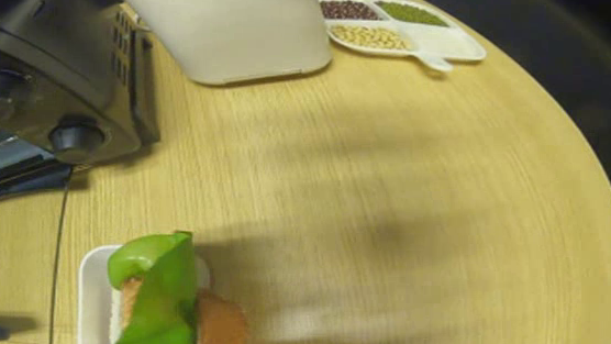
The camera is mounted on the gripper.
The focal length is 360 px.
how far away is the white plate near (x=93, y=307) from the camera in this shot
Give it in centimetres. around 16.6 cm
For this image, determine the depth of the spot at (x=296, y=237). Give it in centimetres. around 24.1 cm
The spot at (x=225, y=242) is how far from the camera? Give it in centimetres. around 24.0 cm
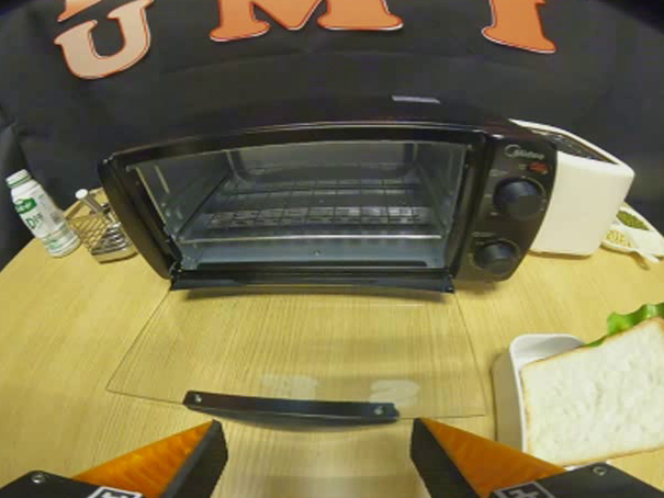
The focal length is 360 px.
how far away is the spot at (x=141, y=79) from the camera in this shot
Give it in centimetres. around 60.3 cm
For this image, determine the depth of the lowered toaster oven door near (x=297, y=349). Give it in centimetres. around 31.4 cm
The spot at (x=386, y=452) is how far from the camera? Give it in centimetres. around 21.6 cm
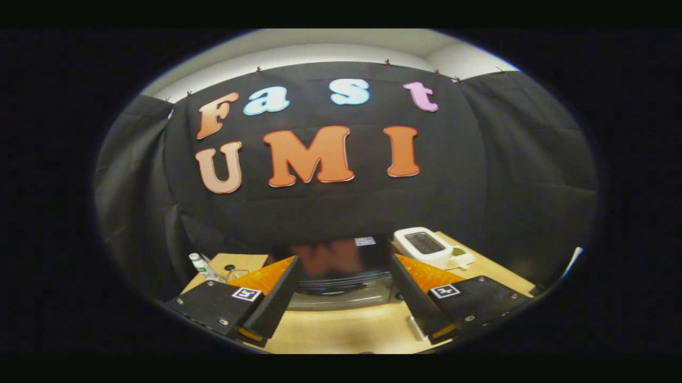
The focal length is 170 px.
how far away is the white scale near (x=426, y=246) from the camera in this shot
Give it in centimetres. around 46.7 cm
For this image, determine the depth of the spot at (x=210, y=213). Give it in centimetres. around 68.6 cm
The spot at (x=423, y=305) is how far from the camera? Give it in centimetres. around 7.0 cm
